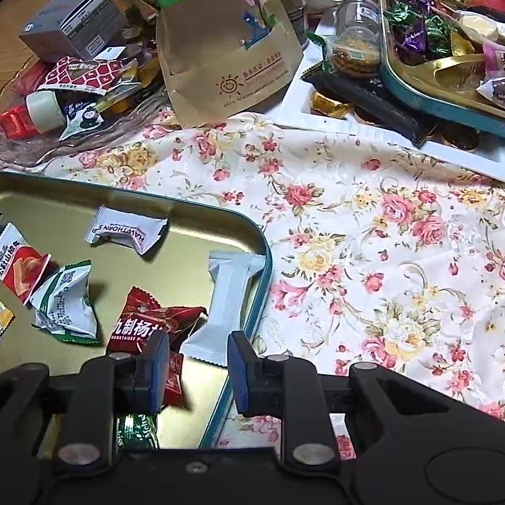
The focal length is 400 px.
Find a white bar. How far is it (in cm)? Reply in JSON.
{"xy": [227, 303], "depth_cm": 25.2}
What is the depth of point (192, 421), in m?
0.237
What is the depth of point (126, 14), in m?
0.408
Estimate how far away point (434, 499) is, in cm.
4.0
